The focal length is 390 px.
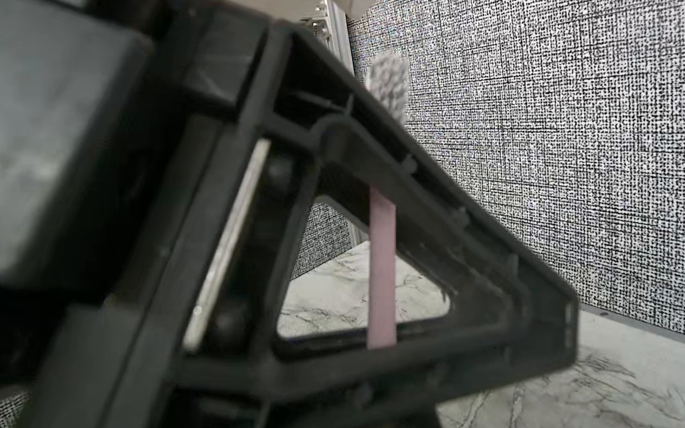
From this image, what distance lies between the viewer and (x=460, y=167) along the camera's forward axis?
1.830ft

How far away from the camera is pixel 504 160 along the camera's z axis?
492mm

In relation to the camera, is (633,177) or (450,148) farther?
(450,148)

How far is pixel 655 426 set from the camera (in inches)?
11.94

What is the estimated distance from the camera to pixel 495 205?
523 millimetres

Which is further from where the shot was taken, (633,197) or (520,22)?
(520,22)

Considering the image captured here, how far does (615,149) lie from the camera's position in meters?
0.378

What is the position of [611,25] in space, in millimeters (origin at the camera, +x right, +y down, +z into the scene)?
(268, -175, 345)

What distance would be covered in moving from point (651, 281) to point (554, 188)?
129 millimetres

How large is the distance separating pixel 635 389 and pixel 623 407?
2.3 cm

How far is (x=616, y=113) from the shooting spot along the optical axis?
0.368 meters

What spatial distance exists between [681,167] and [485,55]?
24.2cm

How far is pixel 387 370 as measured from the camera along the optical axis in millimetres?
74

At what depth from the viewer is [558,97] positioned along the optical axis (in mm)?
411

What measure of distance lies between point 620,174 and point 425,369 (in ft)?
1.359

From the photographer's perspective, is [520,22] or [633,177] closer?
[633,177]

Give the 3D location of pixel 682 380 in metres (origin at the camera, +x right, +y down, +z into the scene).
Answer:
(0.285, 0.129, 0.322)

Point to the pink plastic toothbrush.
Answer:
[380, 262]
